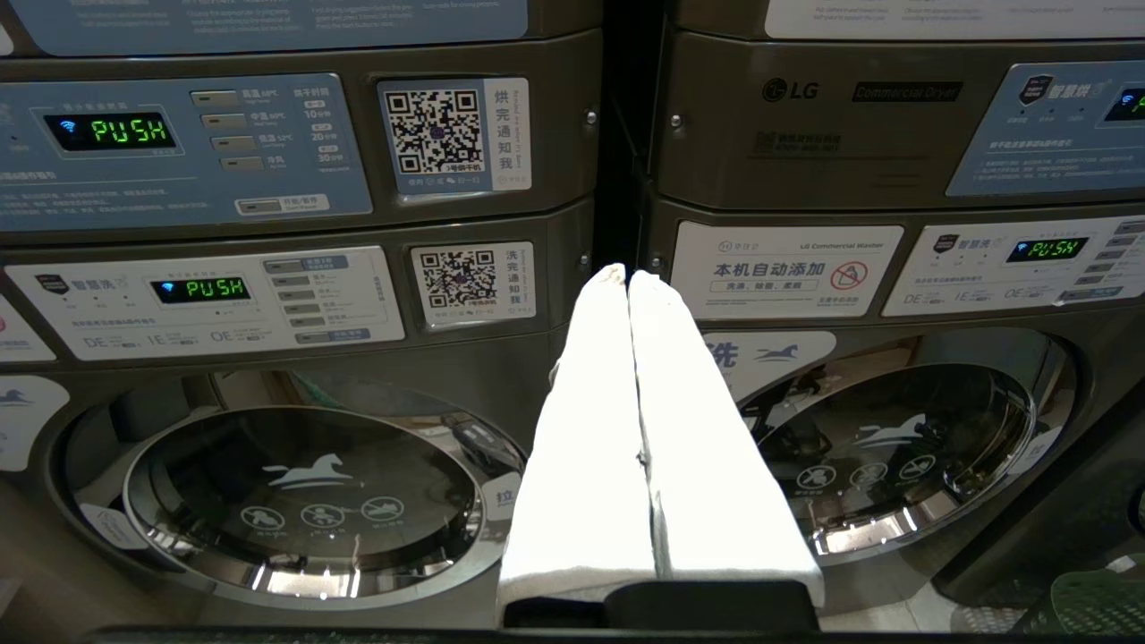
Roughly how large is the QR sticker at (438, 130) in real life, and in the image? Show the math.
Actual size ~ 6.2 cm
Edge pixels: (393, 133), (481, 129)
Apparent size = sqrt((481 - 393)**2 + (133 - 129)**2) = 88 px
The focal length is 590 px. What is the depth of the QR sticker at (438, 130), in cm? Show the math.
Distance from the camera = focal length * actual size / apparent size = 590 * 6.2 / 88 = 41.6 cm
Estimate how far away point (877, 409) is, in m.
0.72
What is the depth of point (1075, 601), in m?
1.02
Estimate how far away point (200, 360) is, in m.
0.53
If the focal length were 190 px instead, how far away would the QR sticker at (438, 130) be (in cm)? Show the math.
Distance from the camera = focal length * actual size / apparent size = 190 * 6.2 / 88 = 13.4 cm
